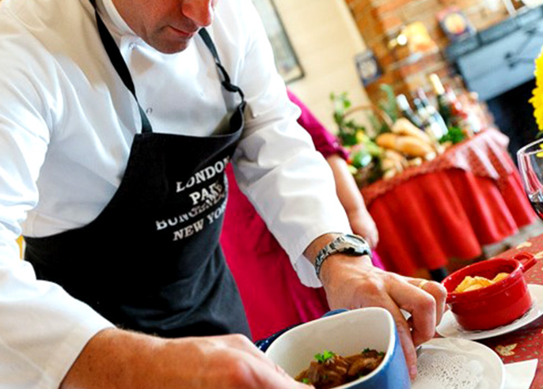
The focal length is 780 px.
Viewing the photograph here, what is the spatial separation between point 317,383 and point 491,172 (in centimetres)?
287

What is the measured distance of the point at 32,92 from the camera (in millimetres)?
1097

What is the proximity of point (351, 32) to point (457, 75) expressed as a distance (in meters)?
1.01

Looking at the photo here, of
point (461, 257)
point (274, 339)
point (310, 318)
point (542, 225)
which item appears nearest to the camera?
point (274, 339)

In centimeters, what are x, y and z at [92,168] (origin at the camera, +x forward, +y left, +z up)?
(123, 28, 4)

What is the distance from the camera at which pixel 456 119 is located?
3.90 metres

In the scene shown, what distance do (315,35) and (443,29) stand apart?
1.07 metres

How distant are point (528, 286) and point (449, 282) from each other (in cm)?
11

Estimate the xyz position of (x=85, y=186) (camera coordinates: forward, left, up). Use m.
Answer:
(1.25, 0.30, 0.01)

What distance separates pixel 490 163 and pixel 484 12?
1.96 metres

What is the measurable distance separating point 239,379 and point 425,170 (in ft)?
9.41

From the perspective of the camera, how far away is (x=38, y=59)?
115 centimetres

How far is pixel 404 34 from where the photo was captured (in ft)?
16.3

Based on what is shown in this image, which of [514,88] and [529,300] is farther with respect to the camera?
[514,88]

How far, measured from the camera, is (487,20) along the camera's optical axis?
5075mm

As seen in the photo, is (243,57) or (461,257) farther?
(461,257)

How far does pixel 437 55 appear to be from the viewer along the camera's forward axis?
5032 mm

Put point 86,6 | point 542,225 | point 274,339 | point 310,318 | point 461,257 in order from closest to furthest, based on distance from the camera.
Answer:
point 274,339, point 86,6, point 310,318, point 461,257, point 542,225

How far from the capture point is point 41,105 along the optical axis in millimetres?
1115

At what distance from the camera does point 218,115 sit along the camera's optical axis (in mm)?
1400

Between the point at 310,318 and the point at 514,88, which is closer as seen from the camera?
the point at 310,318

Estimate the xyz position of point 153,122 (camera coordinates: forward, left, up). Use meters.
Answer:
(1.32, 0.20, 0.12)

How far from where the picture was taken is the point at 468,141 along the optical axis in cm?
350
